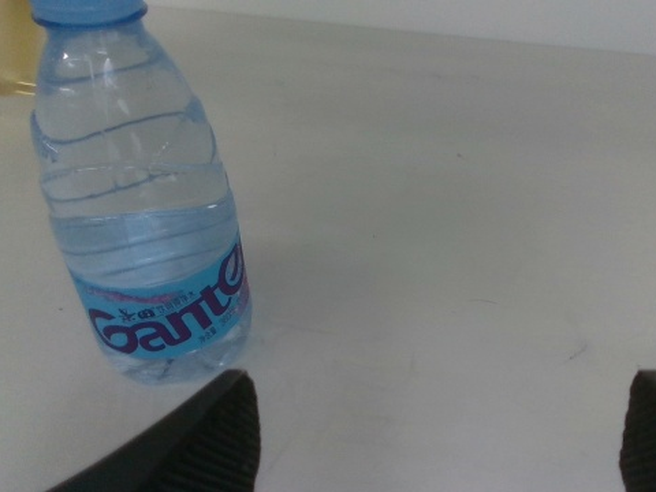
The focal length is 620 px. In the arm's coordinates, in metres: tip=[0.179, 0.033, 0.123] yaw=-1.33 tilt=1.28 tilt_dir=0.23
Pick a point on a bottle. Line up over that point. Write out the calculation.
Bottle: pixel (137, 196)
Spot straight below the gripper: below the picture
Offset right in the picture ≈ -0.097 m
Offset up in the picture ≈ 0.098 m
Picture right, in the arm's axes = (cos(yaw), sin(yaw)) = (cos(-1.33), sin(-1.33)) = (0.238, -0.971)
Picture up, in the arm's axes = (-sin(yaw), cos(yaw)) = (0.971, 0.238)
Move = offset right · picture right + offset up · picture up = -0.097 · (0.238, -0.971) + 0.098 · (0.971, 0.238) = (0.072, 0.118) m
New position = tip + move = (0.179, 0.033) + (0.072, 0.118) = (0.251, 0.151) m
Length of the move = √(0.072² + 0.118²) = 0.138 m
Already lined up (within 0.02 m)? 0.138 ≥ 0.02, so no
